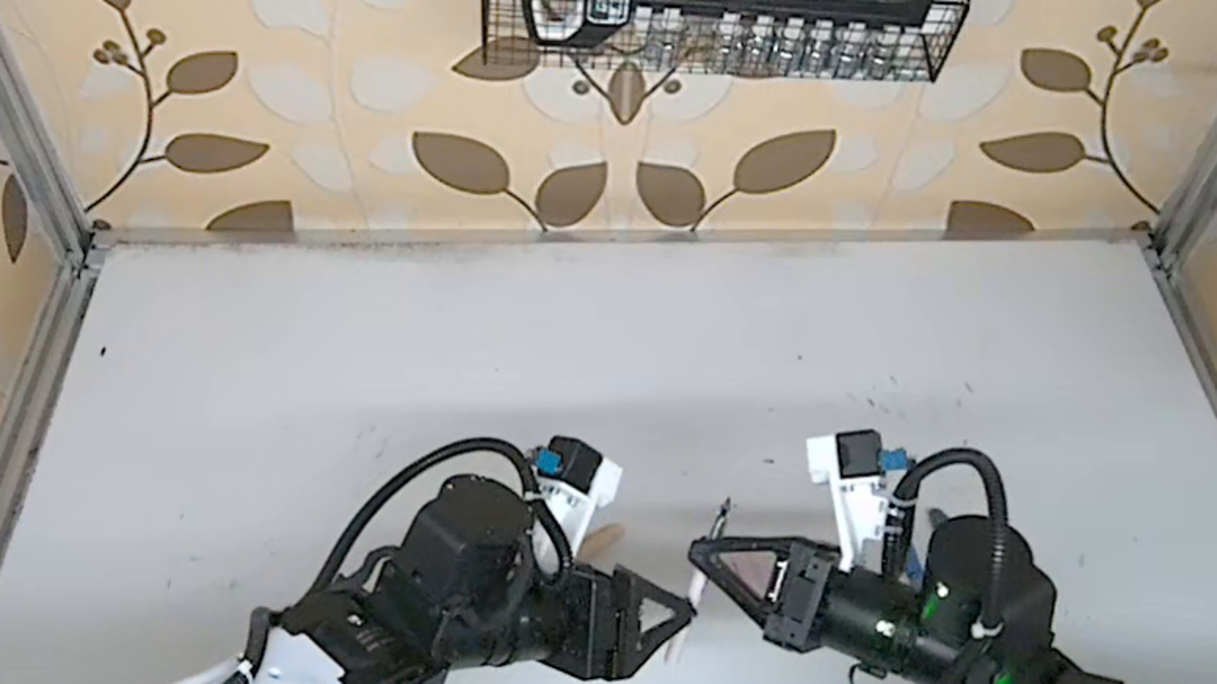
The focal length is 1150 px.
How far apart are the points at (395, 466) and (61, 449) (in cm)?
45.2
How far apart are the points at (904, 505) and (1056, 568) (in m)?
0.311
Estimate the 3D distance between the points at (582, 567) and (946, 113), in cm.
65.7
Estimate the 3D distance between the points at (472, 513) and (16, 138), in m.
0.763
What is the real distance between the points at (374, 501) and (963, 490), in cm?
55.9
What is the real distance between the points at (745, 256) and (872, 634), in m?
0.570
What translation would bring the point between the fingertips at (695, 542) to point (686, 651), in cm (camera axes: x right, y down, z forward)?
-0.7, 7.5, -0.4
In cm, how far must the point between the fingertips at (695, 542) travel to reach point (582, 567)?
9.9
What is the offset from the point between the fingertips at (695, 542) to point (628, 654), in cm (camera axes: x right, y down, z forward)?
-5.2, 5.9, -7.6
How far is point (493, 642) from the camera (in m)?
0.695
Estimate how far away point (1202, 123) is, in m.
1.147
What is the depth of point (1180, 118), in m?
1.138
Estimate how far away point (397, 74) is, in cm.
110.5
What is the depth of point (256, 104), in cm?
113.1
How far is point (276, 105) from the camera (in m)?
1.135
